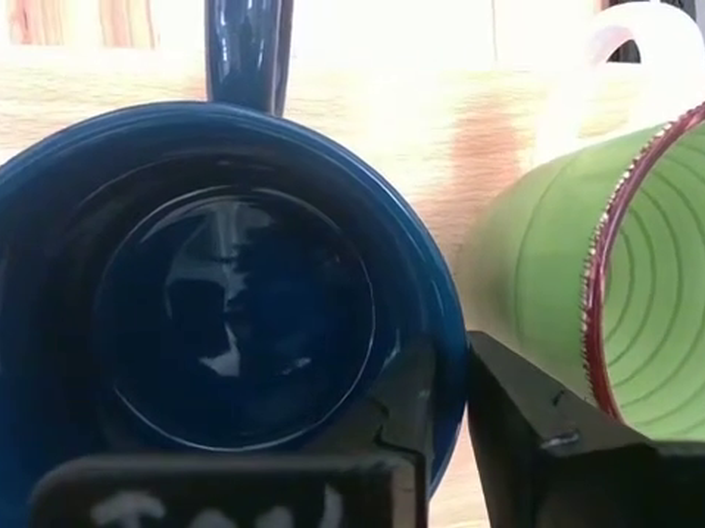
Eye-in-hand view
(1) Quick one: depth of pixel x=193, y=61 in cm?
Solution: Around 17cm.
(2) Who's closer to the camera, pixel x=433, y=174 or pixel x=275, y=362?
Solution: Pixel x=275, y=362.
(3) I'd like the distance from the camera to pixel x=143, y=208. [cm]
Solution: Around 14cm.
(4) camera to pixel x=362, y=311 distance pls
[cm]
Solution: Around 15cm.
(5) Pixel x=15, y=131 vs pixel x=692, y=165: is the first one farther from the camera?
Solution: Yes.
